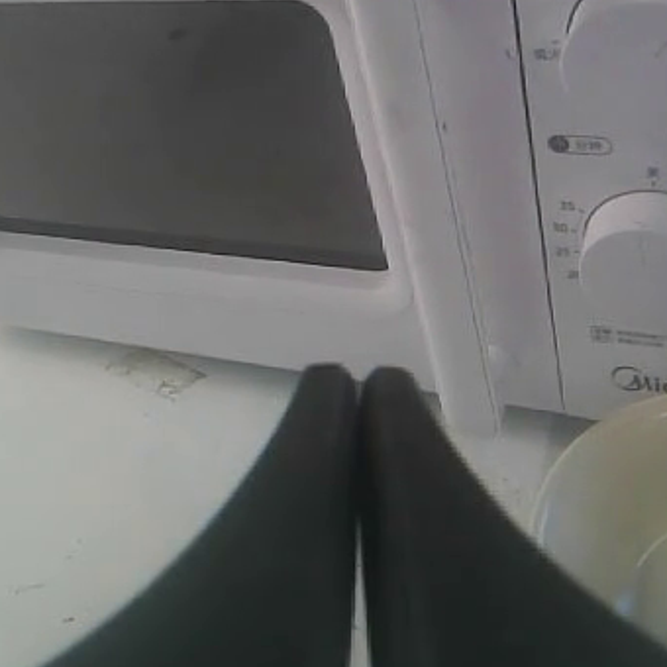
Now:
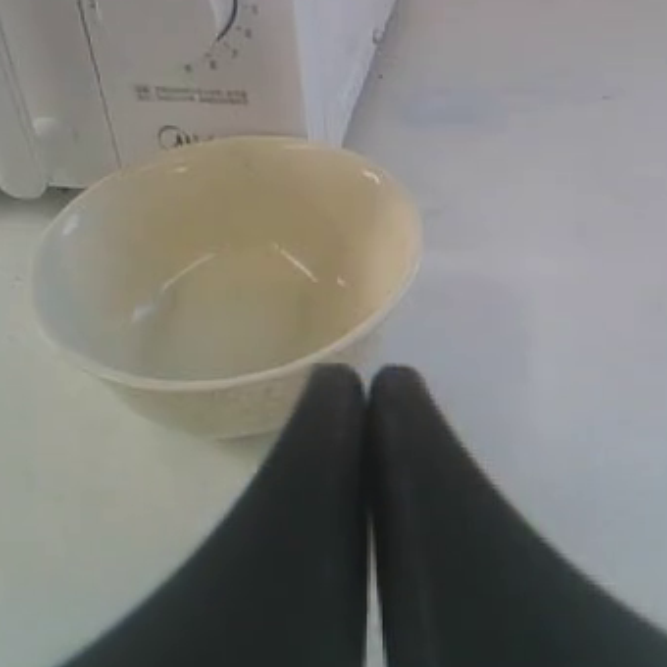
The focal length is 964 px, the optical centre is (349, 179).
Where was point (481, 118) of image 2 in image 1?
out of view
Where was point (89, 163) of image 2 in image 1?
[528, 390]
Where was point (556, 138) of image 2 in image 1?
out of view
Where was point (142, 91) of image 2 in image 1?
[601, 332]
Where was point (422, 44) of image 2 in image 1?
out of view
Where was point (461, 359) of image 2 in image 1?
out of view
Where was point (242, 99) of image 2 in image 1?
out of view
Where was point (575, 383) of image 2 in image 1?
out of view
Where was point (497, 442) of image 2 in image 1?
out of view
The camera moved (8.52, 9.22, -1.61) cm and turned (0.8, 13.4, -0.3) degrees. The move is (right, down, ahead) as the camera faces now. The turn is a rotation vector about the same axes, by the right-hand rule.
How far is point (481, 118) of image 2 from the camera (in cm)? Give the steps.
Match in image 1: out of view, so can't triangulate
Estimated depth ~ 46.0 cm
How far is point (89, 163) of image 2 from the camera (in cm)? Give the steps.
Match in image 1: (528, 390)
Lens distortion: small
Corrected for the turn = (528, 390) rotated by (-0.8, -13.4, 0.3) degrees = (300, 401)
Parallax in y = 401 - 163 = 238 px
Pixels from centre = 401 - 179 = 222 px
Depth = (focal length * move down - pixels from centre * move ahead) / parallax = (964 * 9.22 - 222 * (-1.61)) / 238 = (8888.08 - (-357.42)) / 238 = 9245.5 / 238 = 38.8 cm
